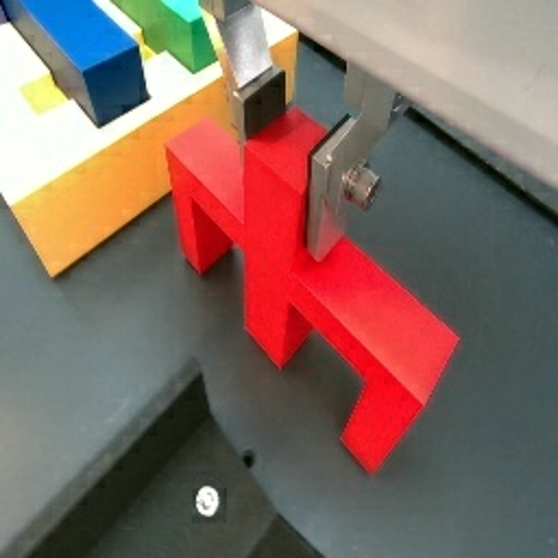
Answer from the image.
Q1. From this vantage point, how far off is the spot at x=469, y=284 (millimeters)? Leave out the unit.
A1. 240

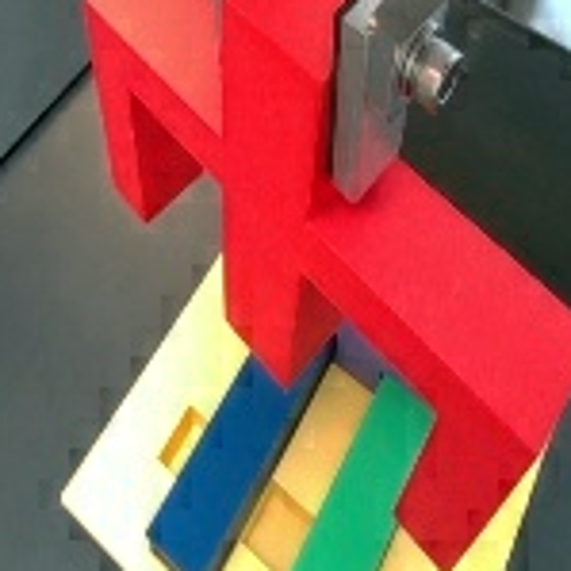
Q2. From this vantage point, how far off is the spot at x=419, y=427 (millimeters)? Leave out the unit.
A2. 348

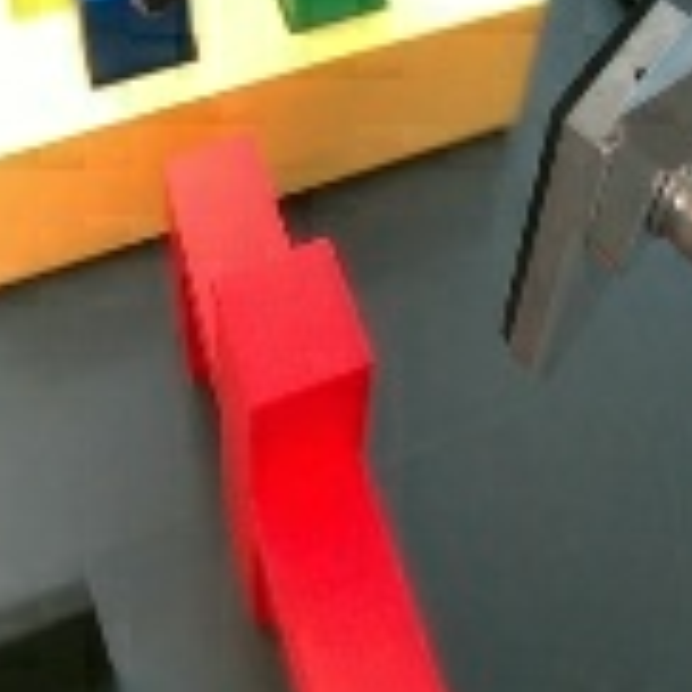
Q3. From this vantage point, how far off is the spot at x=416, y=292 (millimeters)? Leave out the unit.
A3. 340

